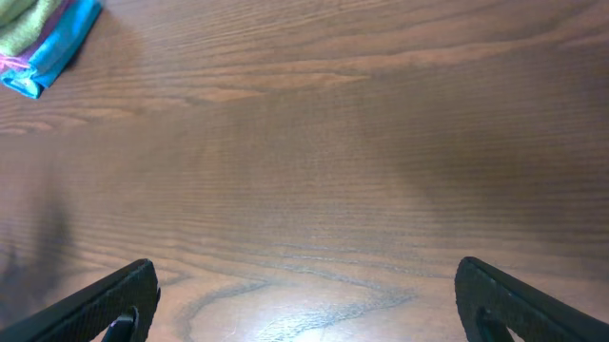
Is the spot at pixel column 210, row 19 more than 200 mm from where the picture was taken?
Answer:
yes
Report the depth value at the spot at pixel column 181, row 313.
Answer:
approx. 277 mm
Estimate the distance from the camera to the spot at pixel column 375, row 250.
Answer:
approx. 233 mm
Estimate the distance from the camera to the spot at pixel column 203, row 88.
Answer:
approx. 348 mm
